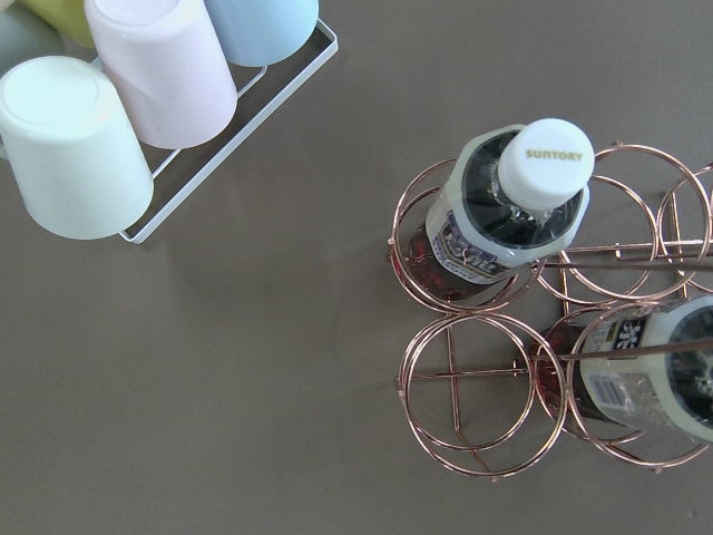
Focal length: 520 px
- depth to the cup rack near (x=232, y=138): 0.41 m
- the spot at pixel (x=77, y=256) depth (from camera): 0.41 m
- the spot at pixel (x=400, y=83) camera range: 0.41 m
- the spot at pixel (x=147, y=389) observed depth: 0.40 m
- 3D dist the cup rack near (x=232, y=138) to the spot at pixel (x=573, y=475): 0.36 m
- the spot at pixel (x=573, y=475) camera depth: 0.38 m
